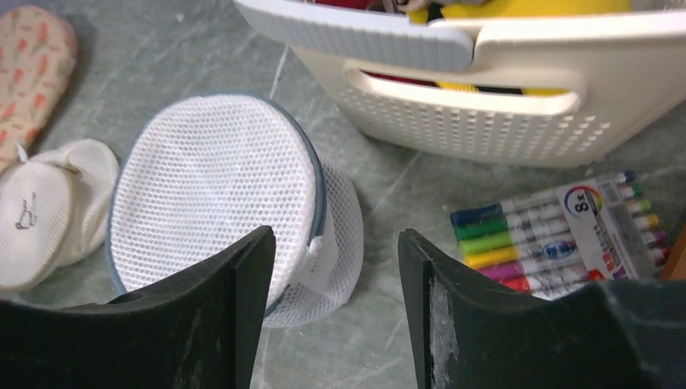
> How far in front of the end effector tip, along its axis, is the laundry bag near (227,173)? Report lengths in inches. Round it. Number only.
3
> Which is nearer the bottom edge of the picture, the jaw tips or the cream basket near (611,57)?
The jaw tips
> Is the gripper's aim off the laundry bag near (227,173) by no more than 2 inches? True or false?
False
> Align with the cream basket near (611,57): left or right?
right
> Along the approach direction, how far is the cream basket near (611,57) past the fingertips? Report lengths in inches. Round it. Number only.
2
